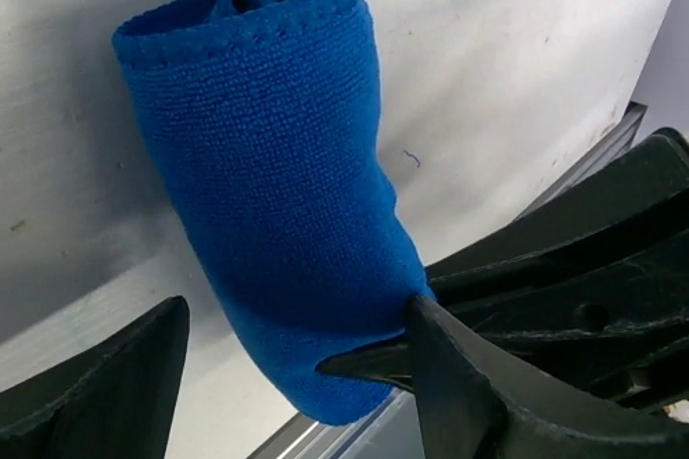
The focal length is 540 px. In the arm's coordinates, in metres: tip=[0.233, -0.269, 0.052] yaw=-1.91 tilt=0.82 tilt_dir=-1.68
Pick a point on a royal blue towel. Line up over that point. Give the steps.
Royal blue towel: pixel (253, 75)
Going straight down, the gripper lands at: (298, 300)
Gap right in the image ≈ -0.009 m
Gap up in the image ≈ 0.069 m
Image right, in the arm's axes = (cos(yaw), sin(yaw)) = (cos(-1.91), sin(-1.91)) = (-0.333, -0.943)
Image up, in the arm's axes = (-sin(yaw), cos(yaw)) = (0.943, -0.333)
Move = gap right · image right + gap up · image up = -0.009 · (-0.333, -0.943) + 0.069 · (0.943, -0.333) = (0.068, -0.014) m
New position = tip + move = (0.233, -0.269) + (0.068, -0.014) = (0.301, -0.283) m
Length of the move = √(0.068² + (-0.014)²) = 0.069 m
Lined up before the move (within 0.02 m)? 0.069 ≥ 0.02, so no
